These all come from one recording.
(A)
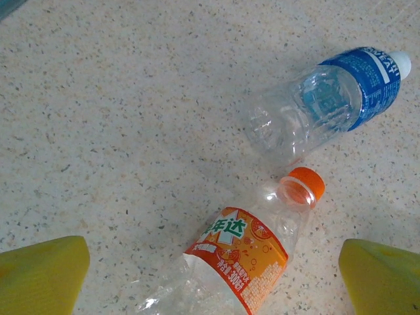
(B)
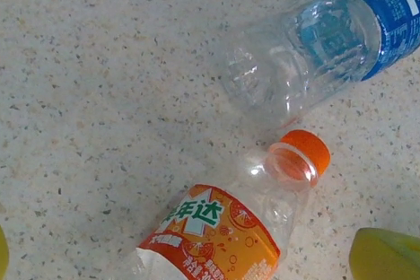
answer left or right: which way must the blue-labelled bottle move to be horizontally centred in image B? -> left
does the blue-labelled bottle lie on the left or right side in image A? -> right
